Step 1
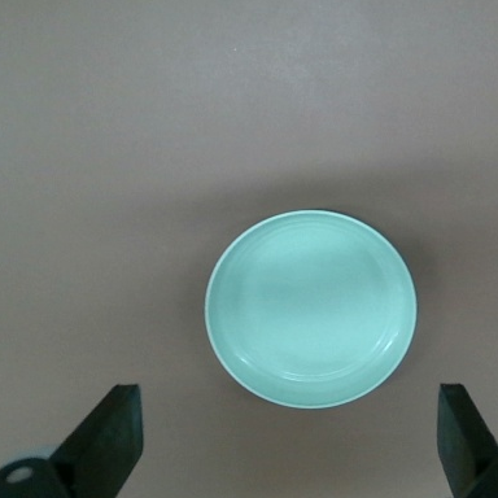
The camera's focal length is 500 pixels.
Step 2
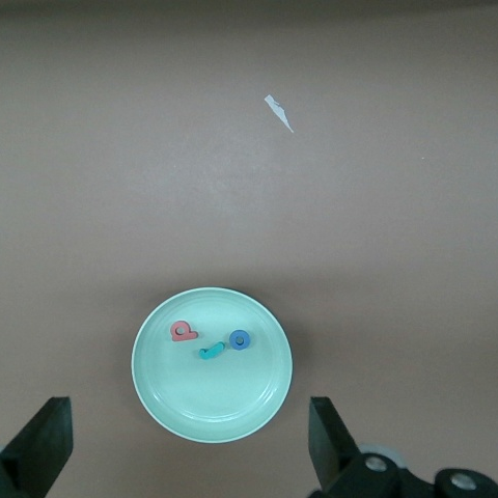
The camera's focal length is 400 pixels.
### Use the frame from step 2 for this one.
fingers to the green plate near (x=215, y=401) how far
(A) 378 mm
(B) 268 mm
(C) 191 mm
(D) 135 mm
A

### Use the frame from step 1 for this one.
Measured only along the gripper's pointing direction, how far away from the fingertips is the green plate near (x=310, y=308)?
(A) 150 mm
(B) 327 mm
B

